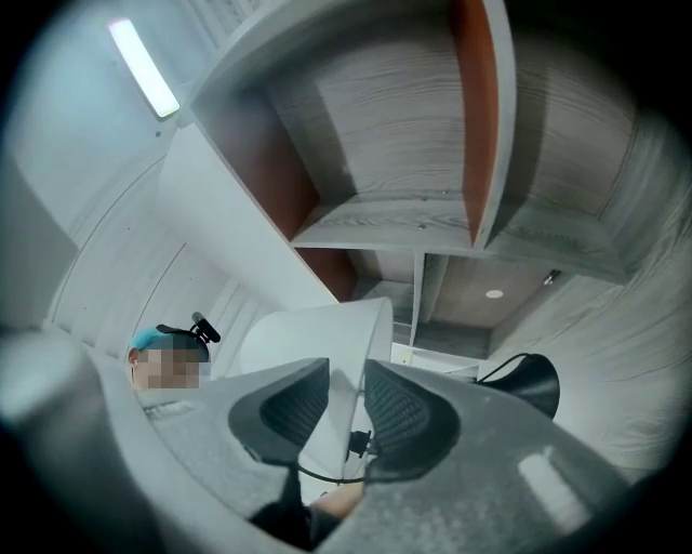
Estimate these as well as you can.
Question: Has the spot at <239, 285> got more than 4 metres of space between it and the camera? Return a boolean.
Answer: False

Question: Tell me how far into the scene the spot at <209, 218> sits, measured from the camera.
Answer: Roughly 0.634 metres.

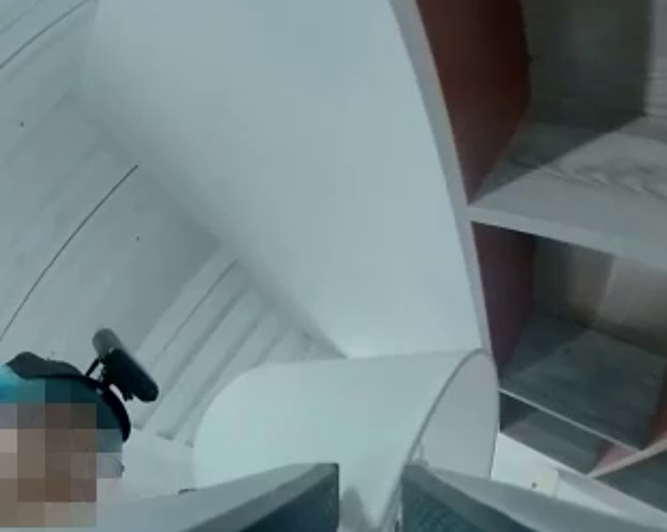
Question: Has the spot at <327, 13> got more than 0.7 metres of space between it and the camera? Return a boolean.
Answer: False

Question: Tell me how far into the scene the spot at <627, 194> sits, measured from the camera.
Answer: Roughly 0.145 metres.

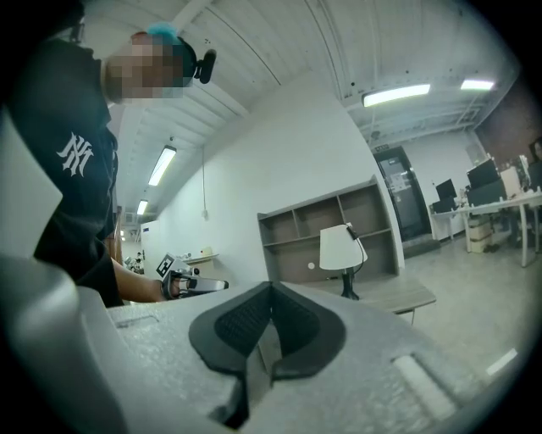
Question: Has the spot at <295, 141> got more than 2 metres of space between it and the camera? Return a boolean.
Answer: False

Question: Tell me how far into the scene the spot at <179, 168> sits, measured from the camera.
Answer: Roughly 2.320 metres.

